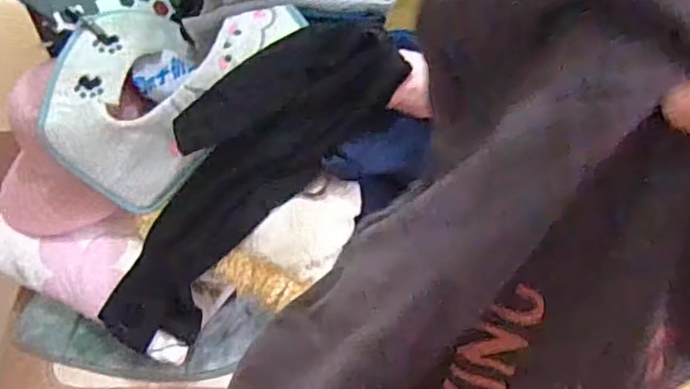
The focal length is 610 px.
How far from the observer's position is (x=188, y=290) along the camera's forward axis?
2.689 feet

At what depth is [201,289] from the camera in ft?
2.710

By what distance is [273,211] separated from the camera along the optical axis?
0.765 m

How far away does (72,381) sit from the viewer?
86.1cm

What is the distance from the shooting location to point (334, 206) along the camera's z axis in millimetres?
759

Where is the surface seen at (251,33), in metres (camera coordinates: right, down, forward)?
(-0.121, -0.207, 0.787)

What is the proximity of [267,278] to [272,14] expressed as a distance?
341mm

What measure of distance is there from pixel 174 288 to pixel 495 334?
593mm

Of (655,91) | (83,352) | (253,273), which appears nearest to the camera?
(655,91)

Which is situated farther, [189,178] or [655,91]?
[189,178]

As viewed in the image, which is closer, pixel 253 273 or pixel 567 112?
pixel 567 112

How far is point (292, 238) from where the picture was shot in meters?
0.748

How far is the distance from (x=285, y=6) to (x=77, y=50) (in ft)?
1.037

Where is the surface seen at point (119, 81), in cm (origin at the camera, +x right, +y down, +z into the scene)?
(-32.5, -16.3, 88.3)

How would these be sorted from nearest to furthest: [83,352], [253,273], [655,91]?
1. [655,91]
2. [253,273]
3. [83,352]

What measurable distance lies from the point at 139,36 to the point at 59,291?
15.16 inches

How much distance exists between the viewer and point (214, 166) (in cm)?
81.3

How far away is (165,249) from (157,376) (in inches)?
7.15

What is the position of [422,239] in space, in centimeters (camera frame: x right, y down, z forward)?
(3.4, 2.0, 27.0)

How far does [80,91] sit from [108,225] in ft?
0.626

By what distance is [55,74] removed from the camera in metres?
0.875

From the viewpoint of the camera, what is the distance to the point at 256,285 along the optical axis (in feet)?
2.526

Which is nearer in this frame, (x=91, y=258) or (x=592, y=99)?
(x=592, y=99)
